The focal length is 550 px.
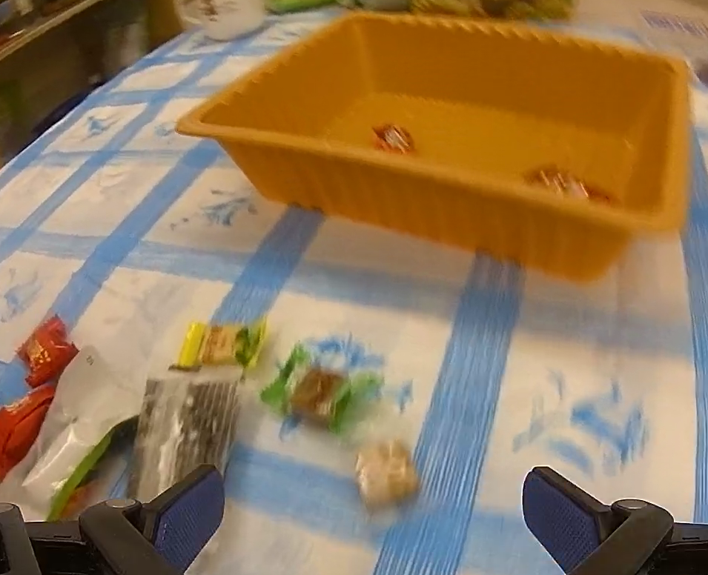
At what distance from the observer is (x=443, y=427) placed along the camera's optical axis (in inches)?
8.66

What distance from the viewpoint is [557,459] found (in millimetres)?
201

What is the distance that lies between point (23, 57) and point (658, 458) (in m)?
1.555

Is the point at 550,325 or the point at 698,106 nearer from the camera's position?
the point at 550,325

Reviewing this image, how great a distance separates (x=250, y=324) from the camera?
26.3 cm

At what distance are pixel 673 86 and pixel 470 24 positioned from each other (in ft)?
0.520

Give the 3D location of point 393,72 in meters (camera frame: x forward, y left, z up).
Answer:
(0.426, -0.030, 0.176)

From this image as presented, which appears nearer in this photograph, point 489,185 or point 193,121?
point 489,185

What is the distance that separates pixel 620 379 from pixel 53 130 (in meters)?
0.590

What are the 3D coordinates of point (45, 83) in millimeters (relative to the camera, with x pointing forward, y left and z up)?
(1259, 829, 568)

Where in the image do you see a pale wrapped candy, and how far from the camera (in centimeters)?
(386, 472), 19.7 centimeters

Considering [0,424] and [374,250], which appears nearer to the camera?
[0,424]

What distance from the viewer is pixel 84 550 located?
0.076 m

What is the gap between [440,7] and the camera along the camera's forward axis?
55.3 cm

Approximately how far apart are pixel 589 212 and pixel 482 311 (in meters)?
0.076

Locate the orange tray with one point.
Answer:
[657, 155]

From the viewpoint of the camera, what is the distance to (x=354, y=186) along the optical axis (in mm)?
292

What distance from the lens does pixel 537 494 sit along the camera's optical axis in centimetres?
11.7

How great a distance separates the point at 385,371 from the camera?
0.244 metres
